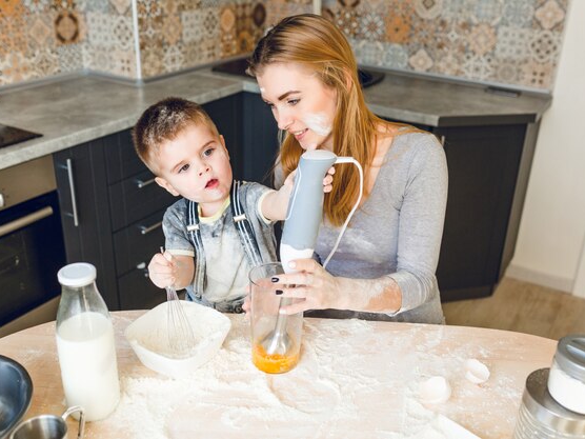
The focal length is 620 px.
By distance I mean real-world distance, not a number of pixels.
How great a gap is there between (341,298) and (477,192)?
1.52 m

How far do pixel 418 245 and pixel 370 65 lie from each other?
1.83 m

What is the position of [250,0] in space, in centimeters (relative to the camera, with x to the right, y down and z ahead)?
(-20, -107, 305)

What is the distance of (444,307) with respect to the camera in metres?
2.67

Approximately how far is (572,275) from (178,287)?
7.11 feet

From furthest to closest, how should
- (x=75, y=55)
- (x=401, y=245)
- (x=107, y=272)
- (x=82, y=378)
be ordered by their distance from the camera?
(x=75, y=55) → (x=107, y=272) → (x=401, y=245) → (x=82, y=378)

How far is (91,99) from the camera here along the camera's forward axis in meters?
2.32

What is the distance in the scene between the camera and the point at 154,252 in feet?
7.92

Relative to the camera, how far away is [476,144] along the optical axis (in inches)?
92.2

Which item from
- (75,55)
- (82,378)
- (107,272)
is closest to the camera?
(82,378)

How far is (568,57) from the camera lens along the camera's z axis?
2474 mm

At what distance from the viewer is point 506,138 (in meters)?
2.37

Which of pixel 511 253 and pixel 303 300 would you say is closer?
pixel 303 300

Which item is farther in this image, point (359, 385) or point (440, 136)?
point (440, 136)

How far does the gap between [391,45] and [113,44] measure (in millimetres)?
1227

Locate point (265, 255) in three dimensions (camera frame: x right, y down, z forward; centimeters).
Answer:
(-6, 8, 137)

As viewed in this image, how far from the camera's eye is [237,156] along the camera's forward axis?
2.74 m

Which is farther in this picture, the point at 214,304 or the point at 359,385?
the point at 214,304

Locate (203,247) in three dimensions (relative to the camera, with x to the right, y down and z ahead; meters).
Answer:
(-0.19, 0.06, 1.34)

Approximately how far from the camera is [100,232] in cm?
212

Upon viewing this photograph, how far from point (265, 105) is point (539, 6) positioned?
117 centimetres

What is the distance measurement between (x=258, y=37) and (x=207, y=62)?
1.34 ft

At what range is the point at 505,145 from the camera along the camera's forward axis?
2.38 m
